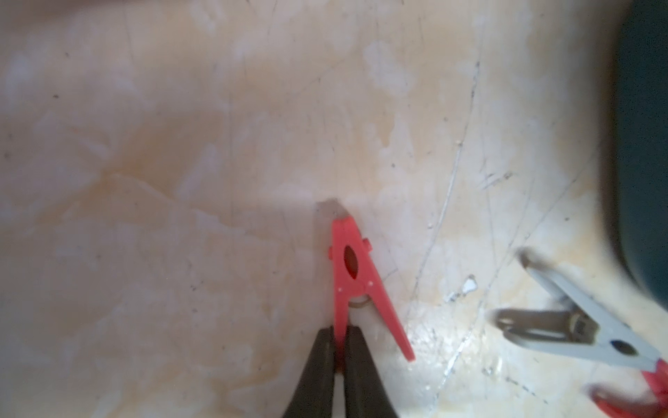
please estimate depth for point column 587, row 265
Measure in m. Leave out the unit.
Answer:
0.102
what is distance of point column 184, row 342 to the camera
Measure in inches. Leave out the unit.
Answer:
3.8
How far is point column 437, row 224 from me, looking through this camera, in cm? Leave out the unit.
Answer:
10.0
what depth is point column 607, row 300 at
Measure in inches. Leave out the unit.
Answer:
4.0
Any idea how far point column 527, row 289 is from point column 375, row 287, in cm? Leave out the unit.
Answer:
6.7
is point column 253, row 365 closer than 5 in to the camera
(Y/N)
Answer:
Y.
